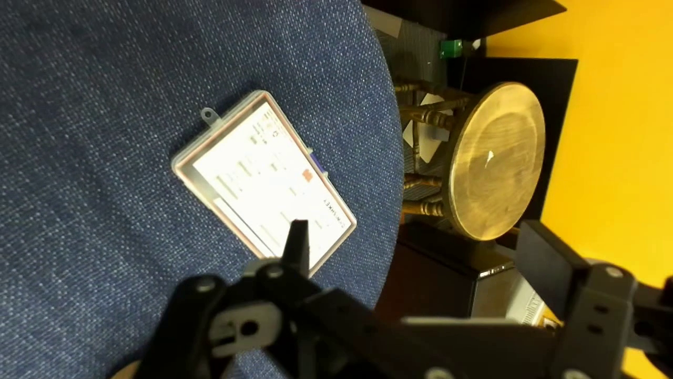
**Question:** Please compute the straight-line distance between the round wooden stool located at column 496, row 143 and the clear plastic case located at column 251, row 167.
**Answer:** 0.668 meters

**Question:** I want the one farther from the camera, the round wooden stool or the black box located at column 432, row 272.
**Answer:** the black box

